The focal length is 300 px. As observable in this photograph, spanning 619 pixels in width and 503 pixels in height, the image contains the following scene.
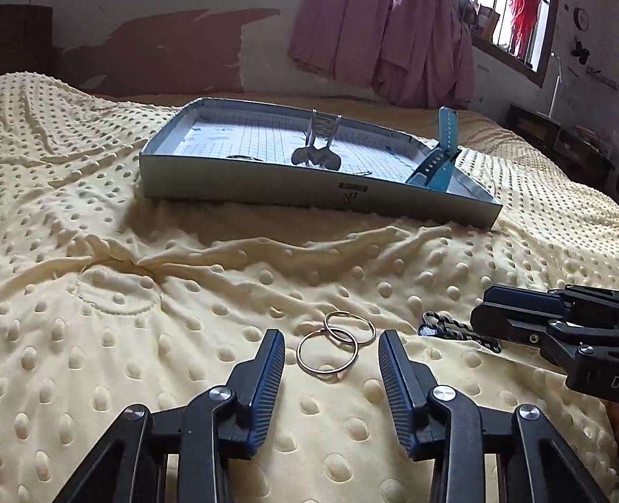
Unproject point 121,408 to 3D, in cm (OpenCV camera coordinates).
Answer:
(-7.0, 5.6, 8.1)

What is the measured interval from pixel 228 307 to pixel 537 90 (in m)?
2.092

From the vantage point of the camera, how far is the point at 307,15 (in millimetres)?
865

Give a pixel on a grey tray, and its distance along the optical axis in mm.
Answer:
[317, 191], 219 mm

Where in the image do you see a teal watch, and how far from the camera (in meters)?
(437, 160), 0.248 meters

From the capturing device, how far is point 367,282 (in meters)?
0.187

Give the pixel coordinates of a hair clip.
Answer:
[319,140]

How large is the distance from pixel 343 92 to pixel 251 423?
1.277m

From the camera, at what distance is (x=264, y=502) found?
6.3 cm

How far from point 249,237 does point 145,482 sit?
157mm

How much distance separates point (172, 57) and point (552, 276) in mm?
1276

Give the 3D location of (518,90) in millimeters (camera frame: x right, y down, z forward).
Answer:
(1198, -973, 1221)

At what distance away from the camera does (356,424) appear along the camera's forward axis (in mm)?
101

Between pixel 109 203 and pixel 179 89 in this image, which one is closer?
pixel 109 203

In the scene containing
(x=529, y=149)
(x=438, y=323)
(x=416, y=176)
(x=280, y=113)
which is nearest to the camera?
(x=438, y=323)

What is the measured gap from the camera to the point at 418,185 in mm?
250

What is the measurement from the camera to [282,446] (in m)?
0.086

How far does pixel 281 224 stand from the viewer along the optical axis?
0.206 metres

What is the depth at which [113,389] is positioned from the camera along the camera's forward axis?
0.086 meters

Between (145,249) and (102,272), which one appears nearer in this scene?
(102,272)
